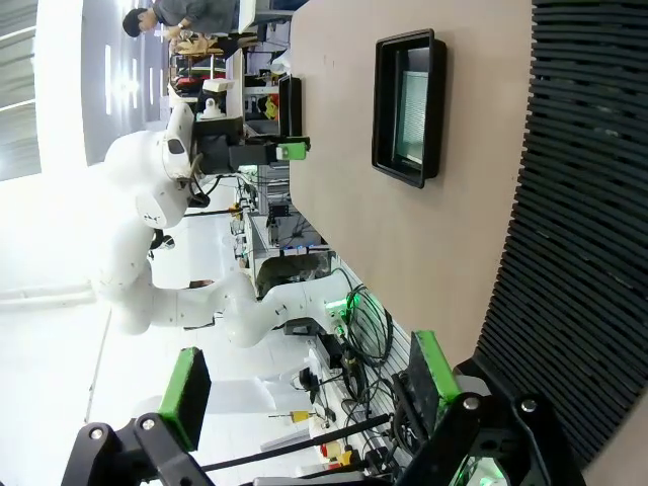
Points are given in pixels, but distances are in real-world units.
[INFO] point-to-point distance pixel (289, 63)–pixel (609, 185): 220.1 centimeters
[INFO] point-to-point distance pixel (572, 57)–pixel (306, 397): 122.5 centimeters
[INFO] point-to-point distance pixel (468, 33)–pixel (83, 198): 412.7 centimeters
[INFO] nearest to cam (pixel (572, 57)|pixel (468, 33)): pixel (572, 57)
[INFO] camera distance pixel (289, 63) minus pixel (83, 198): -131.4 centimeters
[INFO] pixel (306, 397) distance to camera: 120.8 centimeters
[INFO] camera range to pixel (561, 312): 25.3 centimeters
